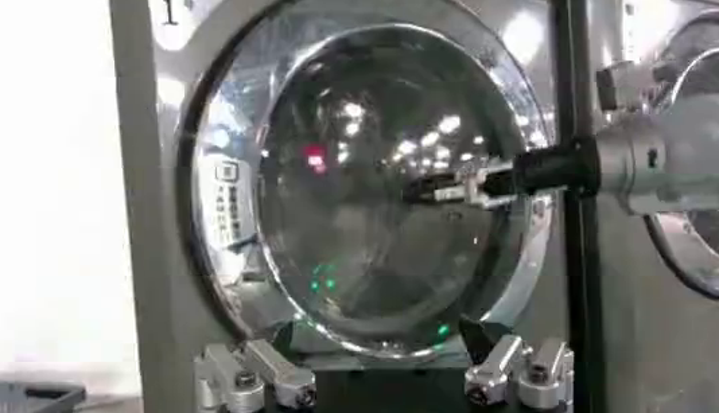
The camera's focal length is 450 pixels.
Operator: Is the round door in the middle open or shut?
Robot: shut
Operator: How much distance separates the camera from the door at pixel [373, 178], in cm?
Robot: 63.1
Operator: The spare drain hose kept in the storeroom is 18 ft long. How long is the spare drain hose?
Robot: The spare drain hose is 18 ft long.
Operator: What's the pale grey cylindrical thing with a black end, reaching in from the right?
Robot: a robot arm
Operator: Tell me how far it is between the spot at [185, 359] and the door at pixel [373, 178]. (in cm)
Robot: 33.4
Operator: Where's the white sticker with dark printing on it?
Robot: It's on the left side of the ring around the round window.
Operator: In terms of depth, which comes first from the camera: the spot at [649, 377] or the spot at [453, 154]?
Robot: spot at [453, 154]
